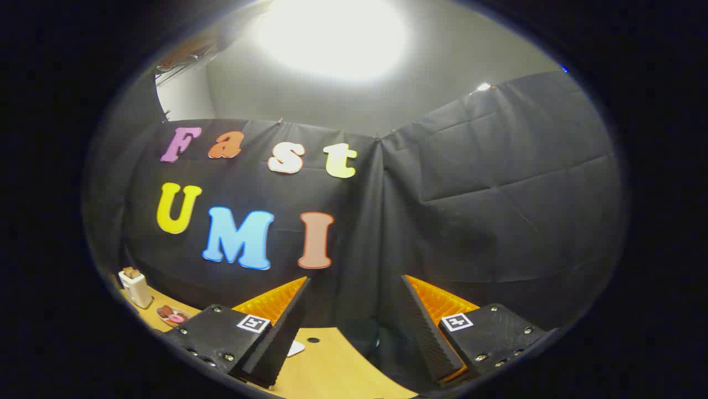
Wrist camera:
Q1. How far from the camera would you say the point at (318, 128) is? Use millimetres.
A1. 918 millimetres

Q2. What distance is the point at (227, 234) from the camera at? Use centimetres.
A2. 63.5 centimetres

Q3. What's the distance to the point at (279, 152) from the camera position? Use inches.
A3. 32.0 inches

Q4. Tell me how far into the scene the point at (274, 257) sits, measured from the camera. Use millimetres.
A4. 688 millimetres

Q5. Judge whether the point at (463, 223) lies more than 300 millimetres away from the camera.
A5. yes

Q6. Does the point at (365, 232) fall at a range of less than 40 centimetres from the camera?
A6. no

